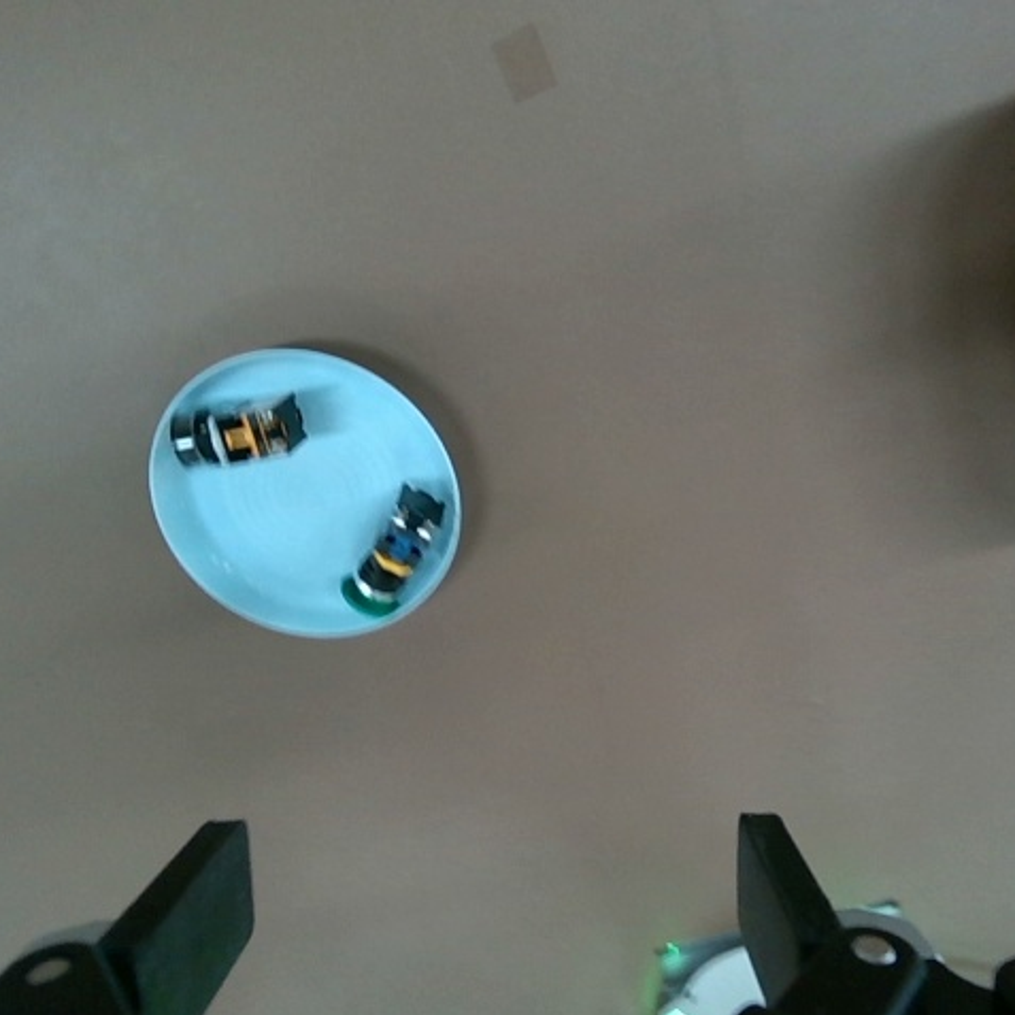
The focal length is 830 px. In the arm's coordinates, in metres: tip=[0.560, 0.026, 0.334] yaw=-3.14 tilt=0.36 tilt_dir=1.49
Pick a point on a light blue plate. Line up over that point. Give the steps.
Light blue plate: at (269, 533)
Going straight down, the gripper lands at: (548, 369)
Gap right in the picture ≈ -0.179 m
Gap up in the picture ≈ -0.102 m
Picture right, in the arm's axes = (cos(yaw), sin(yaw)) = (cos(-3.14), sin(-3.14)) = (-1.000, -0.002)
Picture up, in the arm's axes = (-sin(yaw), cos(yaw)) = (0.002, -1.000)
Move = gap right × picture right + gap up × picture up = -0.179 × (-1.000, -0.002) + (-0.102) × (0.002, -1.000) = (0.179, 0.102) m
Goal = tip + move = (0.560, 0.026) + (0.179, 0.102) = (0.739, 0.128) m
Length of the move = √(0.179² + 0.102²) = 0.206 m
Already lined up (within 0.02 m)? 0.206 ≥ 0.02, so no
